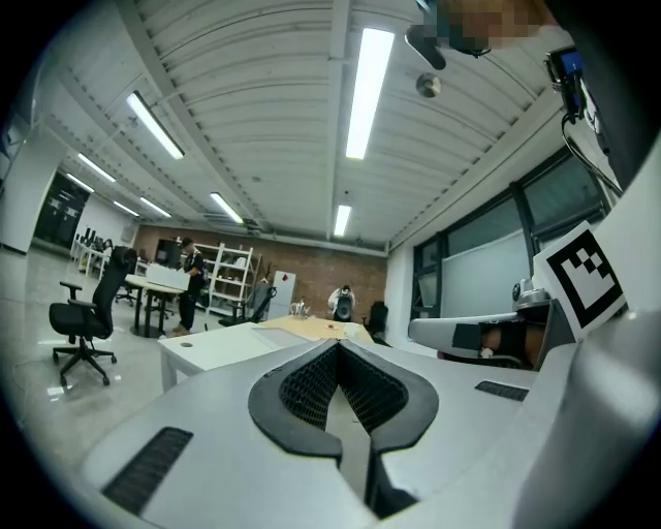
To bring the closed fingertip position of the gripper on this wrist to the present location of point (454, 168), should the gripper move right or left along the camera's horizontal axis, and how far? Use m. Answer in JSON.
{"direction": "right", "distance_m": 1.589}

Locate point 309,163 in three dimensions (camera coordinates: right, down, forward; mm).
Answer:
(-368, -1441, 2027)

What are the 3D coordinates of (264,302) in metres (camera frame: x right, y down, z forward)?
(-1.052, 0.594, 2.200)

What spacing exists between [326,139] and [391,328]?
3931 mm

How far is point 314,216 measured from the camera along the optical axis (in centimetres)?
361.6

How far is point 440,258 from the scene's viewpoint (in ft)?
8.560

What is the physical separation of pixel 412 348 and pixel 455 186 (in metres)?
2.893

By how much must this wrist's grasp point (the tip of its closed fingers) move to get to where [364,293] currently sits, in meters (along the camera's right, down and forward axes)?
(0.843, 0.848, 4.310)

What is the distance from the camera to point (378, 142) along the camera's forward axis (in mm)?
1530

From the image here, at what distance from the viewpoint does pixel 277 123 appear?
139.4 cm

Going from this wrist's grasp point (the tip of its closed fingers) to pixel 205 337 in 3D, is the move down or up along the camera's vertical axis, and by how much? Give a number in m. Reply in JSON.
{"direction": "down", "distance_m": 0.316}

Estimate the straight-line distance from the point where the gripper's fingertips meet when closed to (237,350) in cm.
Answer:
73.5

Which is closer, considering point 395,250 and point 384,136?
point 384,136

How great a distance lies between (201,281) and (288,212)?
2.381 meters

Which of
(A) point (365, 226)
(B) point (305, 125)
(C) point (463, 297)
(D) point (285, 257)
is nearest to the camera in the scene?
(B) point (305, 125)

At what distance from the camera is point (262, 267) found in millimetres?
4381

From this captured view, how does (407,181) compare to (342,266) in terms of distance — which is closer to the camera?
(407,181)

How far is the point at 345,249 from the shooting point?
441.8 cm

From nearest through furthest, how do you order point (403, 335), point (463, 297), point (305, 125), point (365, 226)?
point (305, 125) < point (463, 297) < point (403, 335) < point (365, 226)

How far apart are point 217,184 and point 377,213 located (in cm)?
321.3

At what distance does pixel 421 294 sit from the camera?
10.731 ft

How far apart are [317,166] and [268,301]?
2189 millimetres

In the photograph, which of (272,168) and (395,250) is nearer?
(272,168)

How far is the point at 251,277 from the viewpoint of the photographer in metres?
4.189

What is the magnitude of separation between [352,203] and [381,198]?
559mm

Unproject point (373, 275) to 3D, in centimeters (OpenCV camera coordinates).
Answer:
(114.9, 37.1, 454.5)

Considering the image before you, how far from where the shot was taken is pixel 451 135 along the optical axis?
1.171 m
